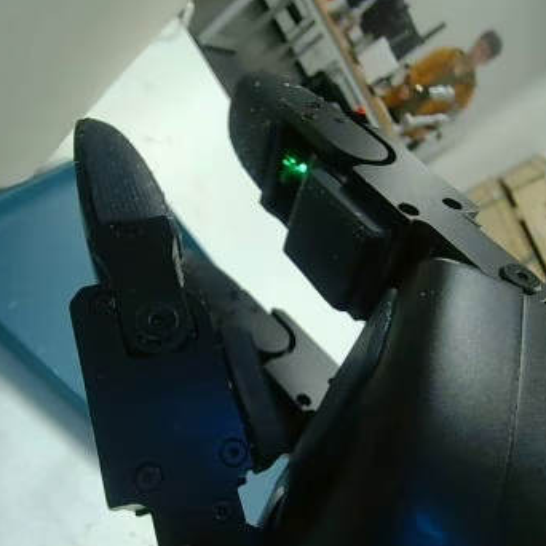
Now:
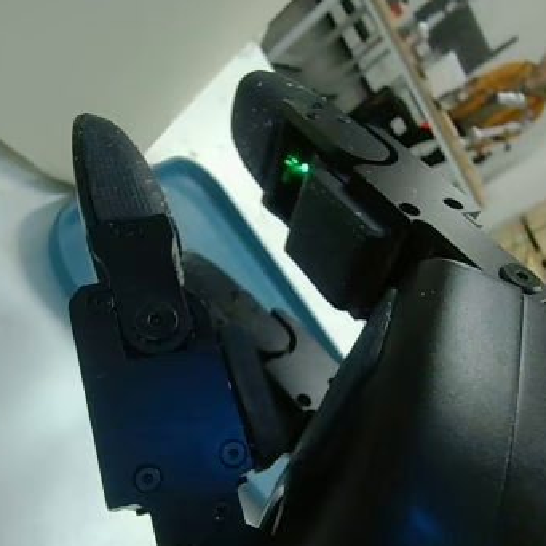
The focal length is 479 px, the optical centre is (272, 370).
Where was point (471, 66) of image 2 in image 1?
[402, 52]
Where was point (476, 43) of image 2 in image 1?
[406, 29]
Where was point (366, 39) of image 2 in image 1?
[299, 22]
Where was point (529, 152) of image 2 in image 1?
[459, 138]
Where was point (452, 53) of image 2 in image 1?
[384, 39]
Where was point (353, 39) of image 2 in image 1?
[286, 22]
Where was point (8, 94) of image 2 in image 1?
out of view
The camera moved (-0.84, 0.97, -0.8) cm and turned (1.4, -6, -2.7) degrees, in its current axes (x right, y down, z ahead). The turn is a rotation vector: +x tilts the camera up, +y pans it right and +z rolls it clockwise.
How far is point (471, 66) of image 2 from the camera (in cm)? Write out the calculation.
Match in image 1: (402, 52)
Lens distortion: small
With the camera's turn undone = (402, 52) rotated by (-1.4, 6, 2.7) degrees = (470, 65)
Shift in x = 470 − 471 = -1 px, too small to triangulate
Depth by eye ≈ 354.3 cm
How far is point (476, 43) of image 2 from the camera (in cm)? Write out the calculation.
Match in image 1: (406, 29)
Lens distortion: small
With the camera's turn undone = (406, 29) rotated by (-1.4, 6, 2.7) degrees = (475, 42)
Shift in x = 475 − 476 = -1 px, too small to triangulate
Depth by eye ≈ 351.0 cm
